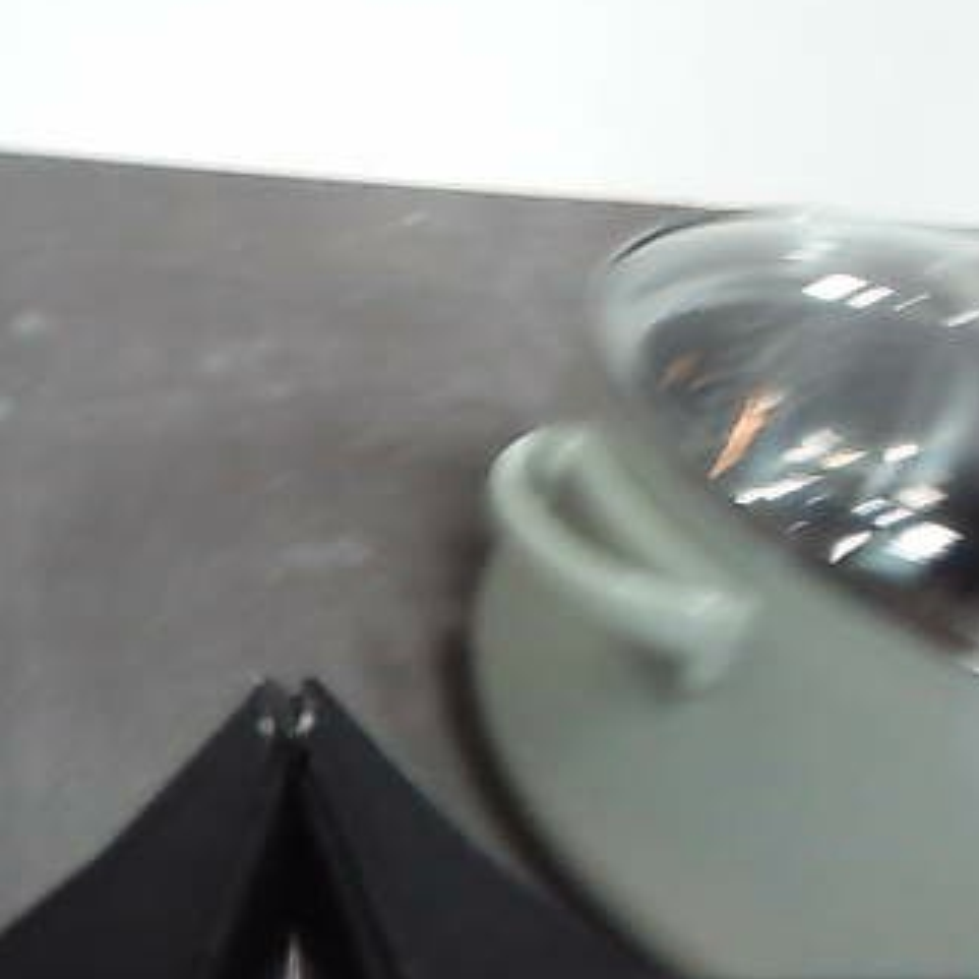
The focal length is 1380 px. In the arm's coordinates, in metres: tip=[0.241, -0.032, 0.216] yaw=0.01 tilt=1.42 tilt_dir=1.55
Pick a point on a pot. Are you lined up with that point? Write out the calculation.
Pot: at (812, 718)
Spot straight below the gripper: below the image
Gap right in the image: about 0.128 m
Gap up in the image: about 0.125 m
Image right, in the arm's axes = (cos(yaw), sin(yaw)) = (cos(0.01), sin(0.01)) = (1.000, 0.010)
Image up, in the arm's axes = (-sin(yaw), cos(yaw)) = (-0.010, 1.000)
Move = gap right * image right + gap up * image up = 0.128 * (1.000, 0.010) + 0.125 * (-0.010, 1.000) = (0.127, 0.126) m
New position = tip + move = (0.241, -0.032) + (0.127, 0.126) = (0.368, 0.094) m
Distance to move = sqrt(0.127^2 + 0.126^2) = 0.179 m
Lined up (within 0.02 m)? 0.179 >= 0.02, so no
